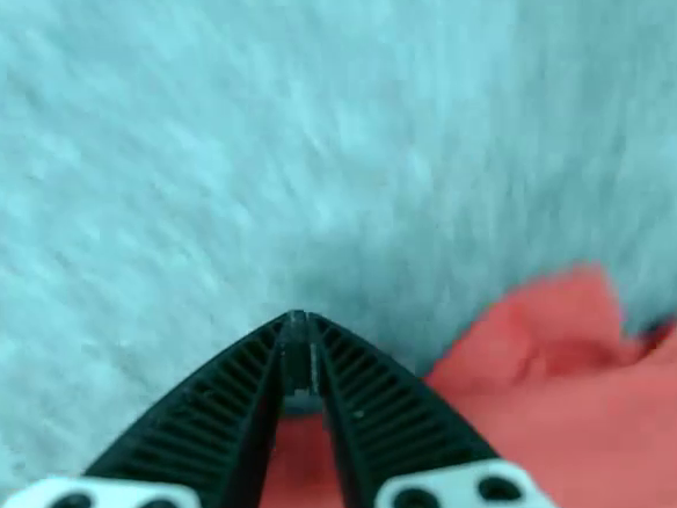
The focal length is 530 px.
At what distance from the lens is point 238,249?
0.134 meters

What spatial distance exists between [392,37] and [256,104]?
0.037 meters

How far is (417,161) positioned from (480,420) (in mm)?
68

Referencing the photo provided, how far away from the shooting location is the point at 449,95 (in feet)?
0.435

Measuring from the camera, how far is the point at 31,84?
11.6 centimetres

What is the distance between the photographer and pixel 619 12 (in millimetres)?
133

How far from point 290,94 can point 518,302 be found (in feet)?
0.270

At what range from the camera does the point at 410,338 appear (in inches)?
5.88

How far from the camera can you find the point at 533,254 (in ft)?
0.488

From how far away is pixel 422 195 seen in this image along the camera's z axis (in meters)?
0.138

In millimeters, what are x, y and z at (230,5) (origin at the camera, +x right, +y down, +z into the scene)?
(-25, -57, 119)

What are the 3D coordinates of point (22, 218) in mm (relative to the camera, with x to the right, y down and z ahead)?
(-74, -8, 123)

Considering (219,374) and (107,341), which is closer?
(219,374)

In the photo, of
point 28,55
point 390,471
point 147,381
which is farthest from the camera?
point 147,381

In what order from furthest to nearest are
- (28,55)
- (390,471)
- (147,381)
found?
(147,381) > (28,55) > (390,471)

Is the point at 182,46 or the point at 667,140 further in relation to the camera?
the point at 667,140

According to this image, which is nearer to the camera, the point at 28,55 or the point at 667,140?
the point at 28,55

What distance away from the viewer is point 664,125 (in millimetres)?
144

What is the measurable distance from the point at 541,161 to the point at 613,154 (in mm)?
21

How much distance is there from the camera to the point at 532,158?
14.1cm

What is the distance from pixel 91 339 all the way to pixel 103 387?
0.014m

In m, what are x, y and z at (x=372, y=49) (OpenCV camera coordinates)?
(0.008, -0.050, 0.127)

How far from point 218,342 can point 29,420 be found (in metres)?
0.052
